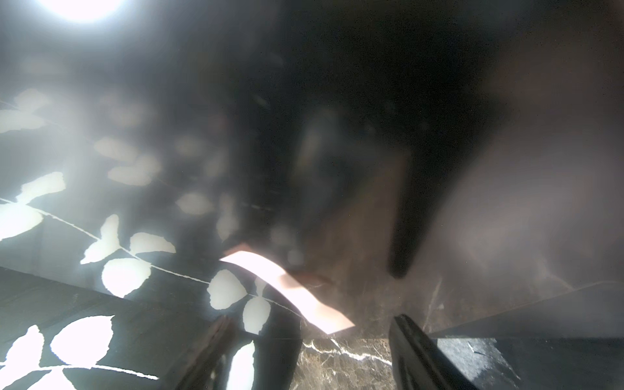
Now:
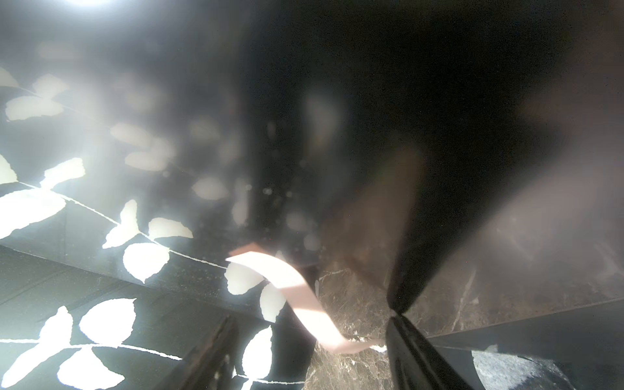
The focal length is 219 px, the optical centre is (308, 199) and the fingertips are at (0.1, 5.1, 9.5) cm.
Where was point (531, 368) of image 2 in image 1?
[484, 361]
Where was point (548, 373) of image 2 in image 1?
[497, 364]
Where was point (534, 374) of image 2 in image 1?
[487, 367]
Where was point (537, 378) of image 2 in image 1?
[489, 370]
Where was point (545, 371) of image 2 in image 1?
[495, 363]
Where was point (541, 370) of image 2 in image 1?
[492, 363]
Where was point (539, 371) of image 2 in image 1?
[491, 364]
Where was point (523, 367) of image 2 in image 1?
[478, 362]
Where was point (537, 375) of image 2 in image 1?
[489, 367]
